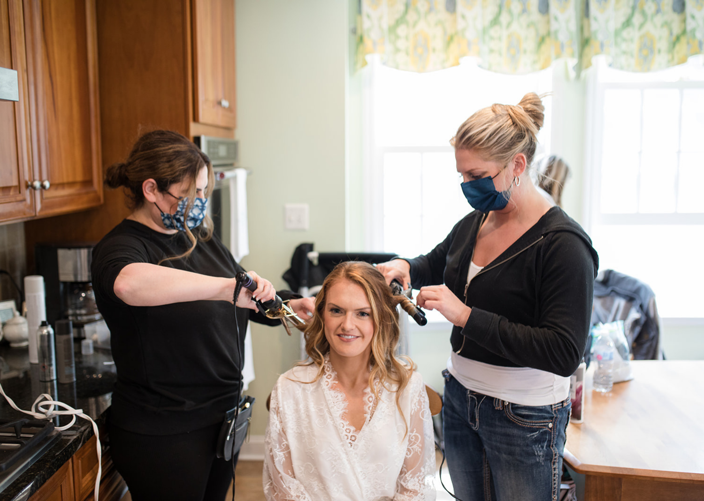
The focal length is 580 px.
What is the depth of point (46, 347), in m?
1.74
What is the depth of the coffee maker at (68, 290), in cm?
214.3
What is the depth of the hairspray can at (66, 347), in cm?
174.3
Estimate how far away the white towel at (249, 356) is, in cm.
262.5
